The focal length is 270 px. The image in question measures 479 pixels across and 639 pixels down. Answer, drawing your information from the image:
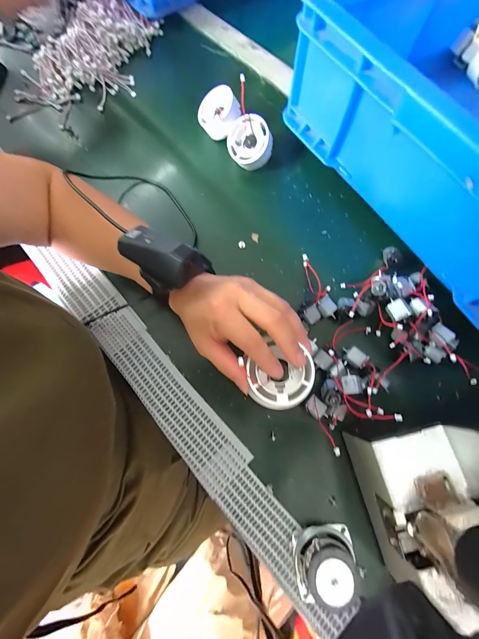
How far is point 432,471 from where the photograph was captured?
0.643 ft

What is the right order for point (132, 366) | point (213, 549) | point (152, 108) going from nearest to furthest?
point (132, 366) → point (152, 108) → point (213, 549)

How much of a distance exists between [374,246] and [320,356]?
0.513 ft

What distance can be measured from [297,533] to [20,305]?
0.311 meters

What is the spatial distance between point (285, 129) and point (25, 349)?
1.218ft

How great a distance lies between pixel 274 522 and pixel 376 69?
41.3cm

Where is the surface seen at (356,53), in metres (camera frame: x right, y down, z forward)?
(0.099, -0.225, 0.227)

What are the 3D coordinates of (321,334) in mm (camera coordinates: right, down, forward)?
(98, 18, 319)

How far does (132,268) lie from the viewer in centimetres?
29.2

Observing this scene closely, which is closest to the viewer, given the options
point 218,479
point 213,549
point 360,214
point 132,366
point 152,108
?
point 218,479

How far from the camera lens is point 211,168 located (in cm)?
37.8

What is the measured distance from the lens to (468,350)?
29.5 cm

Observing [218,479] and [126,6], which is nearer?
[218,479]

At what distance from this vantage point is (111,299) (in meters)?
0.323

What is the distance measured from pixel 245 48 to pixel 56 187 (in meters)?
0.391

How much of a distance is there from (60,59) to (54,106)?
0.261ft

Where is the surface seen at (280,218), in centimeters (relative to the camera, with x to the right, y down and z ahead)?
(5.3, -13.3, 35.1)

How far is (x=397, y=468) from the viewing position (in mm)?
197

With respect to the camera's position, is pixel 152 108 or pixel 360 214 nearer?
pixel 360 214

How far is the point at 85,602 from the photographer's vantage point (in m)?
0.705

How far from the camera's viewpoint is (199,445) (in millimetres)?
279

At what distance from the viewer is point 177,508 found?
0.361 metres

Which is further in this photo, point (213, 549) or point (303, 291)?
point (213, 549)
